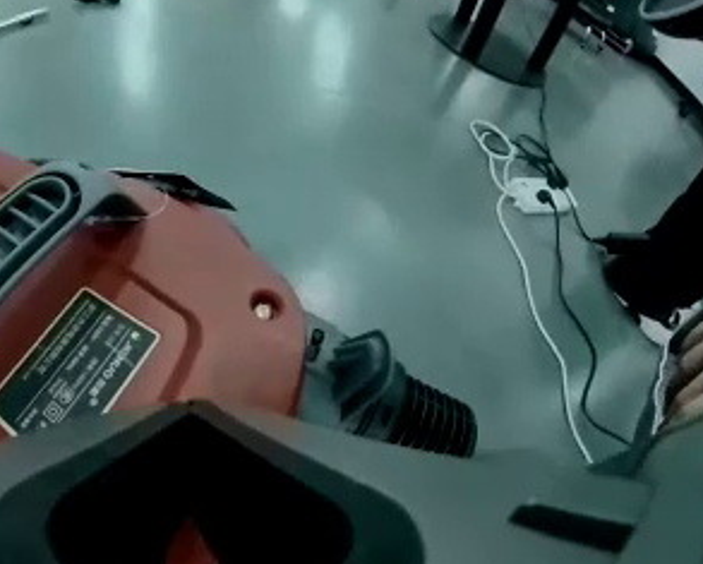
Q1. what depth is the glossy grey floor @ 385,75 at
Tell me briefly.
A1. Roughly 118.4cm from the viewpoint.

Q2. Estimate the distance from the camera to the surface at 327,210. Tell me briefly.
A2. Approximately 81.7cm.

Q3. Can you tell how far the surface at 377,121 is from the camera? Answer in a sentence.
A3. It's 103.9cm away.

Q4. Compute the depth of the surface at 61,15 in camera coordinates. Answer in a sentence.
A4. Its depth is about 85.4cm.

